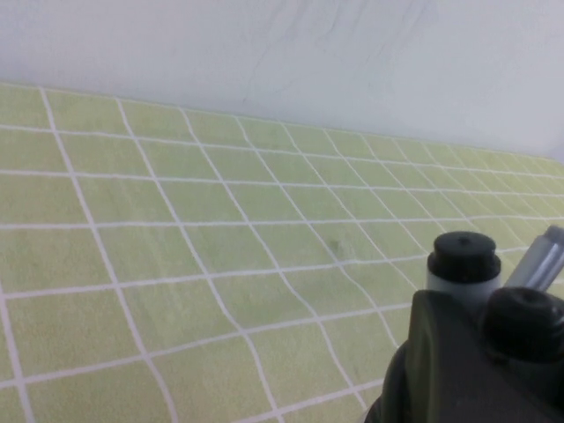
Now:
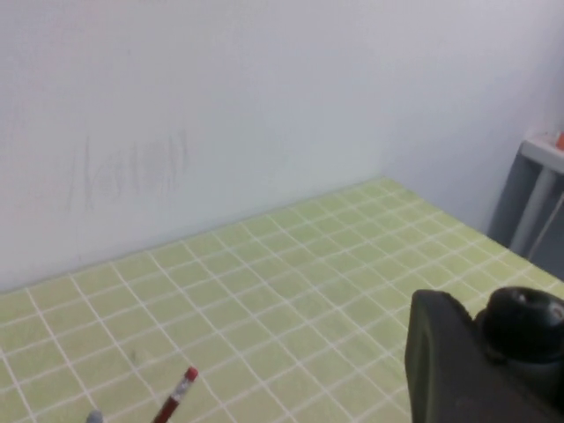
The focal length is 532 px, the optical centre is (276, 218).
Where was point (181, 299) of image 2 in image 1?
[374, 199]
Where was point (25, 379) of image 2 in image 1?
[191, 221]
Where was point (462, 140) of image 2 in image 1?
out of view
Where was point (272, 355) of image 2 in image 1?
hidden
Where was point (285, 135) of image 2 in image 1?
[516, 48]
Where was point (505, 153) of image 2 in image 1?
out of view
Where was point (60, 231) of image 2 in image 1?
[246, 47]
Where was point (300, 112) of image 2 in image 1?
[545, 26]
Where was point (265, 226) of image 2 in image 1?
[446, 156]
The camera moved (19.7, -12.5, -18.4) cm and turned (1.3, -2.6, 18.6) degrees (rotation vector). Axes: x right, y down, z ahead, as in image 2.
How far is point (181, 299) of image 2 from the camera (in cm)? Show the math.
Match in image 1: (374, 199)
Lens distortion: small
Without the rotation = (374, 199) rotated by (-1.3, 2.6, -18.6) degrees = (389, 176)
Parallax in x = 389 − 181 = 208 px
Pixels from centre = 389 − 276 = 113 px
Depth = (focal length × move right − pixels from centre × move ahead) ÷ parallax = (532 × 19.7 − 113 × (-18.4)) ÷ 208 = (10480.4 − (-2079.2)) ÷ 208 = 12559.6 ÷ 208 = 60.4 cm
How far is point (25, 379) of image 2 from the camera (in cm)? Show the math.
Match in image 1: (191, 221)
Lens distortion: small
Without the rotation = (191, 221) rotated by (-1.3, 2.6, -18.6) degrees = (222, 256)
Parallax in x = 222 − 25 = 197 px
Pixels from centre = 222 − 276 = -54 px
Depth = (focal length × move right − pixels from centre × move ahead) ÷ parallax = (532 × 19.7 − (-54) × (-18.4)) ÷ 197 = (10480.4 − 993.6) ÷ 197 = 9486.8 ÷ 197 = 48.2 cm
